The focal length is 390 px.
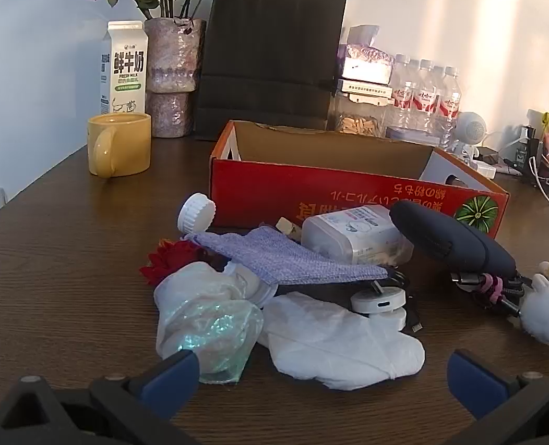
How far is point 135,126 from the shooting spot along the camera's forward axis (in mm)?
511

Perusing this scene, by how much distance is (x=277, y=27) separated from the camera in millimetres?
679

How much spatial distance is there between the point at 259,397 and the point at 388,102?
660 millimetres

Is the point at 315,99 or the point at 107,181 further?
the point at 315,99

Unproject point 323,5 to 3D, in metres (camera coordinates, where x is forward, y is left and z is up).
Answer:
(0.658, -0.079, 0.415)

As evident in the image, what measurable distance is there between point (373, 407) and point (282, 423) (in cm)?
5.4

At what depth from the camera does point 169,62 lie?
68.1 centimetres

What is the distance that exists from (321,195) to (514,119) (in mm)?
808

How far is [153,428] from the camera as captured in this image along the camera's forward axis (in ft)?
0.225

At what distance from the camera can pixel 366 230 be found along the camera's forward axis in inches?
12.53

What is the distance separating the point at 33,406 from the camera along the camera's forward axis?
75 millimetres

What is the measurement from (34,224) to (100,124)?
0.572 feet

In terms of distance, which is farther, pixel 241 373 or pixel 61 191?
pixel 61 191

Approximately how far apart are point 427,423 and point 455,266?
0.135m

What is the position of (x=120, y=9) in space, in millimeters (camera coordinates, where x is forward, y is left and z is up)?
(733, 357, 480)

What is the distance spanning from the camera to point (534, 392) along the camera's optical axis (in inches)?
2.75

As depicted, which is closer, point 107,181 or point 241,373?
point 241,373

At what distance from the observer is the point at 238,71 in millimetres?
709

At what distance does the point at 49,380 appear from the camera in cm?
19.2

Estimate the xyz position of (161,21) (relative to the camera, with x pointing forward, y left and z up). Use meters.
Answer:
(0.643, 0.221, 0.378)

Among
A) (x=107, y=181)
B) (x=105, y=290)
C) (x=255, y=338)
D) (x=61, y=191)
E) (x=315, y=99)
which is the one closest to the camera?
(x=255, y=338)

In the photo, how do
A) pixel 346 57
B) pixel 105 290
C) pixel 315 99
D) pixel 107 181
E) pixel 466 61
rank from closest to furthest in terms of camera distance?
pixel 105 290 → pixel 107 181 → pixel 346 57 → pixel 315 99 → pixel 466 61
